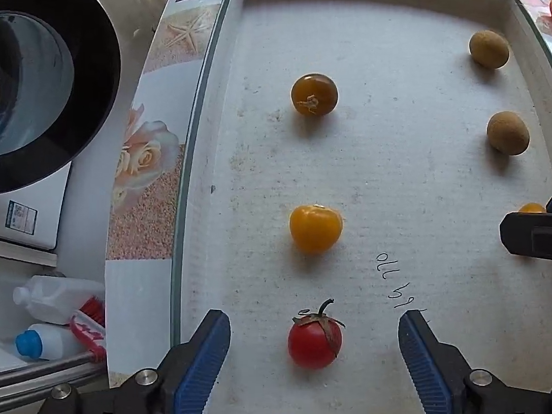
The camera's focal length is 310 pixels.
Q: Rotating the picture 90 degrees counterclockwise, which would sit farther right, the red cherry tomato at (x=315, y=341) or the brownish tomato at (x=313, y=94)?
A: The red cherry tomato
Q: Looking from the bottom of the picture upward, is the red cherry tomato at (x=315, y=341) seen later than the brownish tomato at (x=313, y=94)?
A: No
